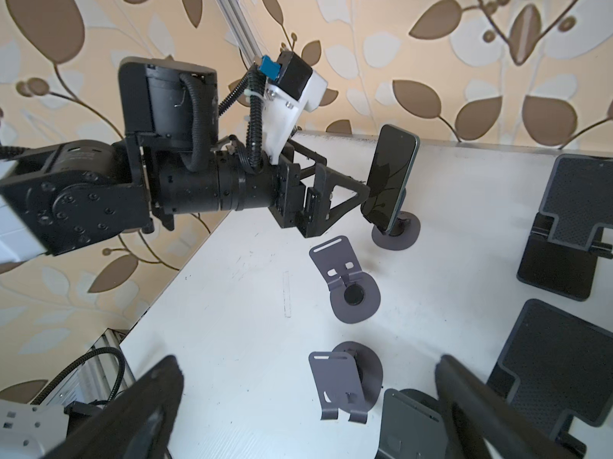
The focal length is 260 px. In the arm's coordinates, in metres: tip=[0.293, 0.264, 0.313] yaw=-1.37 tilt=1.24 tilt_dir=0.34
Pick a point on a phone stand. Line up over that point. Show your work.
Phone stand: at (349, 274)
Spot straight below the gripper: (396, 434)
Gap right in the image ≈ -0.029 m
Gap up in the image ≈ 0.187 m
Image right, in the arm's axes = (cos(yaw), sin(yaw)) = (cos(-1.37), sin(-1.37)) = (0.199, -0.980)
Image up, in the arm's axes = (-sin(yaw), cos(yaw)) = (0.980, 0.199)
Move = gap right × image right + gap up × image up = -0.029 × (0.199, -0.980) + 0.187 × (0.980, 0.199) = (0.177, 0.066) m
New position = tip + move = (0.293, 0.264) + (0.177, 0.066) = (0.470, 0.330) m
Length of the move = √(0.177² + 0.066²) = 0.189 m
Lined up already (within 0.02 m)? 0.189 ≥ 0.02, so no
